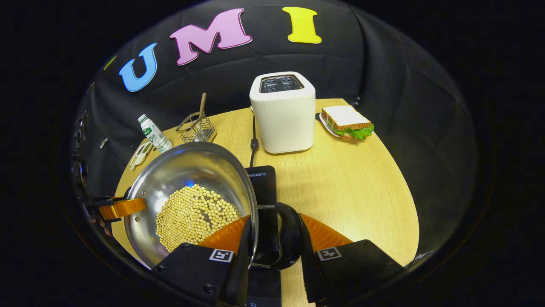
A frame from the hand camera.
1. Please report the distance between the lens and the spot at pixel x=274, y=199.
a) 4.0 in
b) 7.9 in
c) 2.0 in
b)
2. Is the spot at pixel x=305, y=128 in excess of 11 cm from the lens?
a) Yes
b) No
a)
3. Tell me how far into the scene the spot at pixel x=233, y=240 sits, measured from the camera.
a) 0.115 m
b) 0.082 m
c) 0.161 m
b)
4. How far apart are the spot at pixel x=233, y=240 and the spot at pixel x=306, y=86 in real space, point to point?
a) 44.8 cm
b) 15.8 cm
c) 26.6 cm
c)
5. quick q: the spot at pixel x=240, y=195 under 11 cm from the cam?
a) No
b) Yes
a)
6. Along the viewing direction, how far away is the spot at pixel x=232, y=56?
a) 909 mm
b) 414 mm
b)
